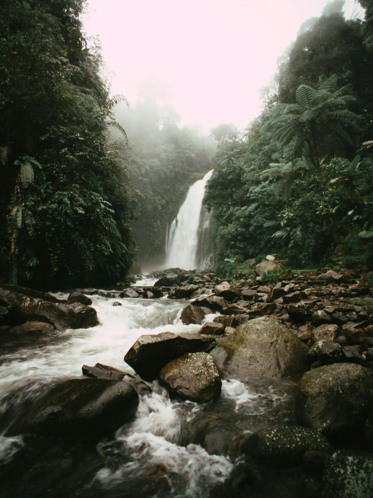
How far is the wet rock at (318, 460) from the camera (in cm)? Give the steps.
Edges: (303, 454), (327, 461)
Real span ~ 18.2 cm
Span in pixels = sqrt((327 - 303)**2 + (461 - 454)**2) = 25 px
Focal length ~ 270 px
Depth = focal length * real span / span in pixels = 270 * 18.2 / 25 = 196.6 cm
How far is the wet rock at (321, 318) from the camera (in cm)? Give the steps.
Edges: (311, 319), (331, 319)
Real span ~ 32.8 cm
Span in pixels = 331 - 311 = 20 px
Depth = focal length * real span / span in pixels = 270 * 32.8 / 20 = 442.8 cm
